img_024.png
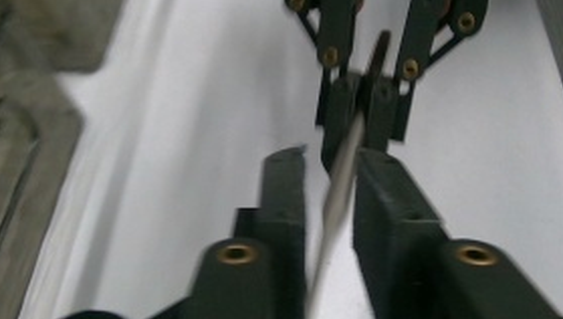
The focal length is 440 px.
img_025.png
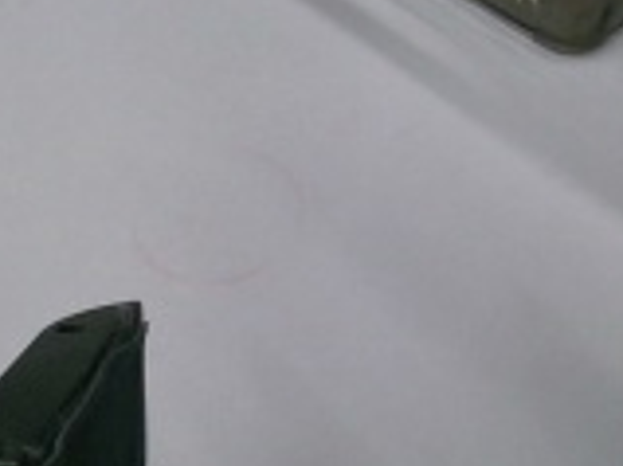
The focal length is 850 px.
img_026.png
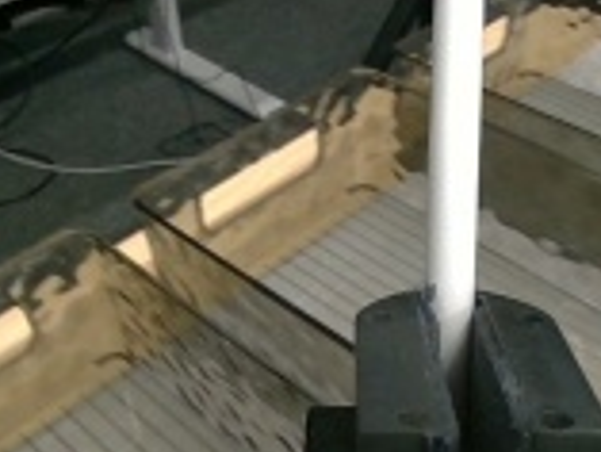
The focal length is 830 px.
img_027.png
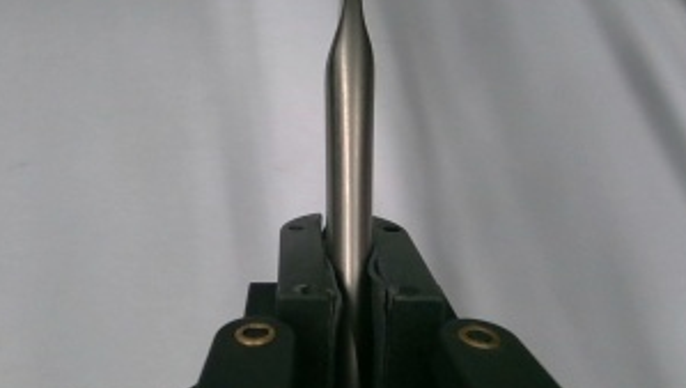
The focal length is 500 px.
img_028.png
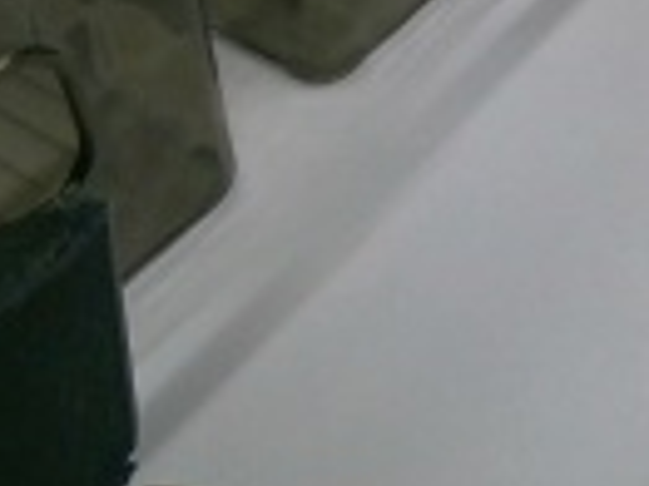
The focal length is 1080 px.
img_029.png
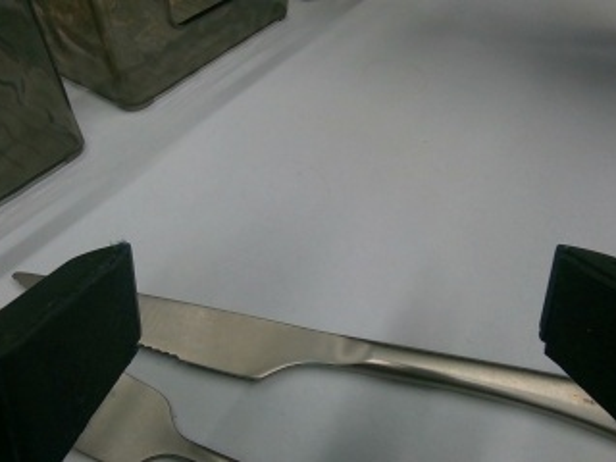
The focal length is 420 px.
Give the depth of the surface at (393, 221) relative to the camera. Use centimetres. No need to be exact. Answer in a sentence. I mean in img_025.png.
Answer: The distance between the lens and the surface at (393, 221) is 19 centimeters.
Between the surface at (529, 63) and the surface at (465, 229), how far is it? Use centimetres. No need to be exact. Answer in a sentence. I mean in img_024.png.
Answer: Measured in 3D, the distance from the surface at (465, 229) to the surface at (529, 63) is 11 centimeters.
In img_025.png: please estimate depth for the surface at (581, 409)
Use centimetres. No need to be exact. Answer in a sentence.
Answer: Along the camera's viewing axis, the surface at (581, 409) is 16 centimeters out.
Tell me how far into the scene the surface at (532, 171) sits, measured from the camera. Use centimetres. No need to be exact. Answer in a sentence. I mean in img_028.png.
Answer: From the lens, the surface at (532, 171) is about 23 centimeters away.
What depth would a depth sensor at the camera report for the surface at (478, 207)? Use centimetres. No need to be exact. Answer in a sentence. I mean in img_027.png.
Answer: The z-distance from the camera to the surface at (478, 207) is 16 centimeters.
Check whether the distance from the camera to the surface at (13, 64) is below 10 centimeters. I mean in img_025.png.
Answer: no
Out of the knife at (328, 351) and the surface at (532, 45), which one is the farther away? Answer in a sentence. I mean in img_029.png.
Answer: Out of the knife at (328, 351) and the surface at (532, 45), the one further from the camera is the surface at (532, 45).
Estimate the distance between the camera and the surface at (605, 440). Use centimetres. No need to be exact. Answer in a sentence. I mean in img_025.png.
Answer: The distance from the camera to the surface at (605, 440) comes out to 16 centimeters.
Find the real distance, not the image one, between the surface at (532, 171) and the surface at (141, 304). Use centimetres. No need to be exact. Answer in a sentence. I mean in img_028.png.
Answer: Measured in 3D, the distance from the surface at (532, 171) to the surface at (141, 304) is 9 centimeters.
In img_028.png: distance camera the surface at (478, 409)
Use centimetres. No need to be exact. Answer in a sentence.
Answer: The surface at (478, 409) has a depth from the camera of 20 centimeters.
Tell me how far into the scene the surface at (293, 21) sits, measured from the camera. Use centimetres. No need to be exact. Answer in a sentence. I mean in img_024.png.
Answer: Relative to the camera, the surface at (293, 21) sits at a depth of 27 centimeters.
